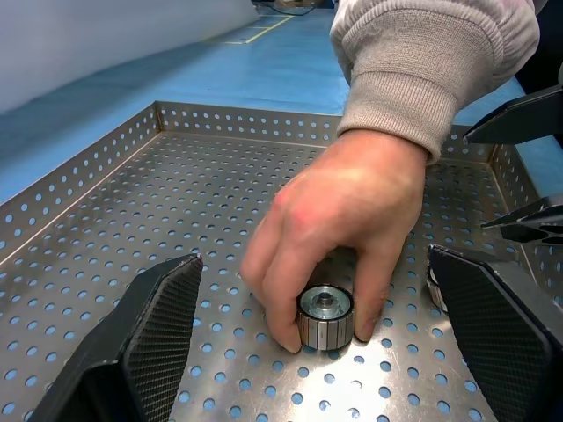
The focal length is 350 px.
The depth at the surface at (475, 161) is 13.7 in.
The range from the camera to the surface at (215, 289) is 9.2 in.
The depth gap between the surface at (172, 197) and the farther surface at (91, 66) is 11.8 in.
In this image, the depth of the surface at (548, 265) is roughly 8.8 in.
